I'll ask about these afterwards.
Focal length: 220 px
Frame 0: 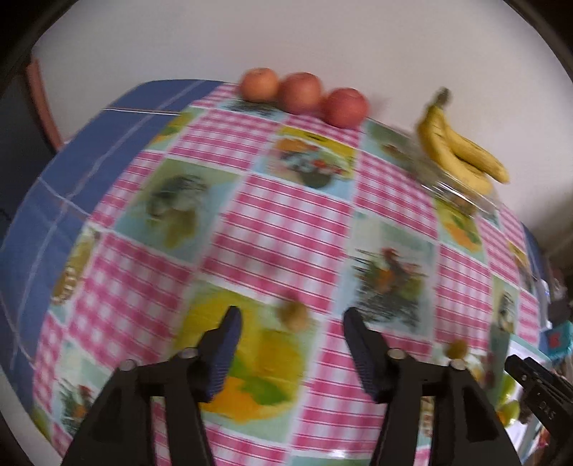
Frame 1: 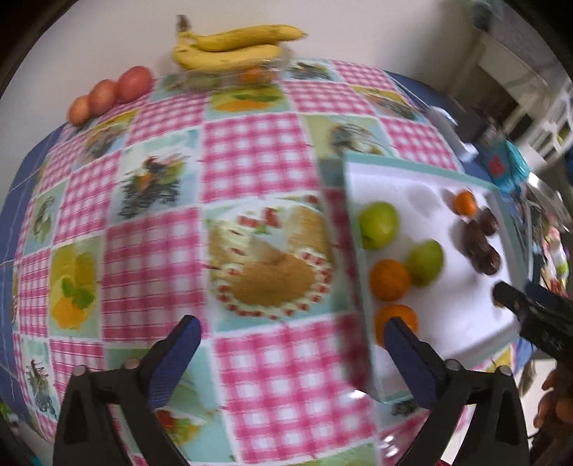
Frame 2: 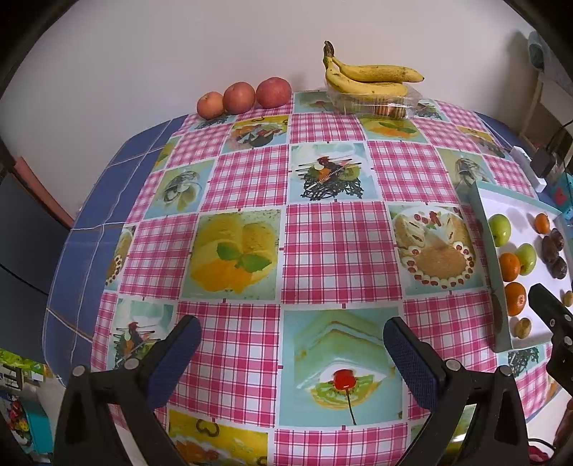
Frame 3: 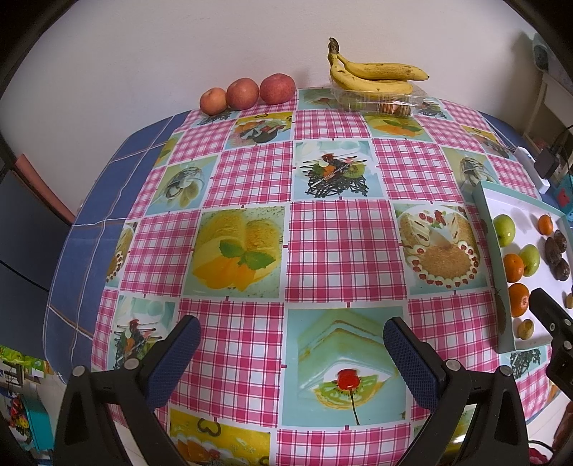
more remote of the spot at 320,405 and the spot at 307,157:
the spot at 307,157
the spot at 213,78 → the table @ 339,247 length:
52.3 centimetres
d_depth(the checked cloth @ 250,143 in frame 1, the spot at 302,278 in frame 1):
4.0 centimetres
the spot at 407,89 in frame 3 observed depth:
28.0 centimetres
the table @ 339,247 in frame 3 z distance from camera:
22.4 centimetres
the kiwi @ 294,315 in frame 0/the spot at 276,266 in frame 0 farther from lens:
the spot at 276,266 in frame 0
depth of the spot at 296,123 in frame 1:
23.5 centimetres
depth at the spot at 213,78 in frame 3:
39.7 centimetres
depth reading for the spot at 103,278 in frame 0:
15.6 centimetres
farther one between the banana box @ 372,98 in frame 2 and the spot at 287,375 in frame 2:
the banana box @ 372,98 in frame 2
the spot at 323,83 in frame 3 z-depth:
40.9 centimetres
